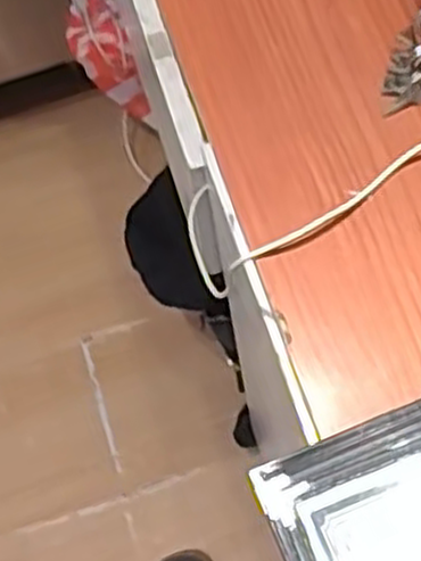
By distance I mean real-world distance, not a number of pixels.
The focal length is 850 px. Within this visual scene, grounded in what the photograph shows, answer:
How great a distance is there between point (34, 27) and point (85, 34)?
267 millimetres

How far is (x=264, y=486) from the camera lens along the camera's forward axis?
40.6 centimetres

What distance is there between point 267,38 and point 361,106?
75 millimetres

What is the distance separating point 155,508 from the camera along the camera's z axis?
4.453 feet

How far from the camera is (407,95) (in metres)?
0.490

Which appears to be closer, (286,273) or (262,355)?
(286,273)

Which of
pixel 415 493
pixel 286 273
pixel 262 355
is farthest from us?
pixel 262 355

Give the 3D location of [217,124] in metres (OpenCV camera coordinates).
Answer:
(0.005, -0.094, 0.523)

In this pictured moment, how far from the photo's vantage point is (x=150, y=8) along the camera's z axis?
0.684m

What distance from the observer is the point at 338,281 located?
45.0cm

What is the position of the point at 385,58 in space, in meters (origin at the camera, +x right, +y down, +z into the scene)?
(0.102, -0.128, 0.501)

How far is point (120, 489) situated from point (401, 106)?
1012mm

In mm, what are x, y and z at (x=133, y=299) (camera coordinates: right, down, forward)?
(-130, 34, 1449)

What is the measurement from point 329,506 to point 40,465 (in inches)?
41.51

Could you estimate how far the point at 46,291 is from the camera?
4.894ft

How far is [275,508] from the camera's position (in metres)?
0.399

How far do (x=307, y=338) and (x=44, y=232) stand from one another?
114.6 centimetres

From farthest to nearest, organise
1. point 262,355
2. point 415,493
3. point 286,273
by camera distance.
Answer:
1. point 262,355
2. point 286,273
3. point 415,493

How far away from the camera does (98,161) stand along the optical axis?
154.9cm

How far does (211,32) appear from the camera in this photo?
0.543 meters

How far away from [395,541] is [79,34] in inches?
37.83
